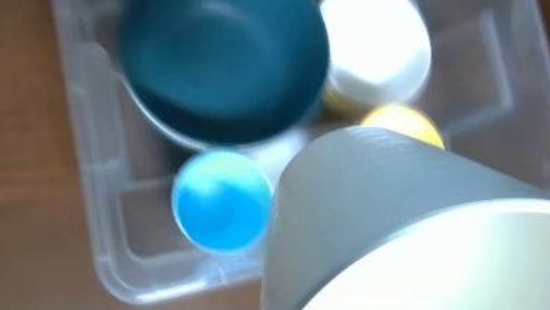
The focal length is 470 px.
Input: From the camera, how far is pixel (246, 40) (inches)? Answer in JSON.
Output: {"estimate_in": 16.7}
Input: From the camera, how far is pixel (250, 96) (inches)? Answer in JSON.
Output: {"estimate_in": 16.4}
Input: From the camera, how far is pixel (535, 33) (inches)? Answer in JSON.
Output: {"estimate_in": 16.1}
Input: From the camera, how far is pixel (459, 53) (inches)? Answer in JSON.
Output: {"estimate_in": 19.3}
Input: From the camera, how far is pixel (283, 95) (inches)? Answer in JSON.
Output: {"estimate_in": 16.0}
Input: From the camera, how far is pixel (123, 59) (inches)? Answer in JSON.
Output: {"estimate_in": 13.2}
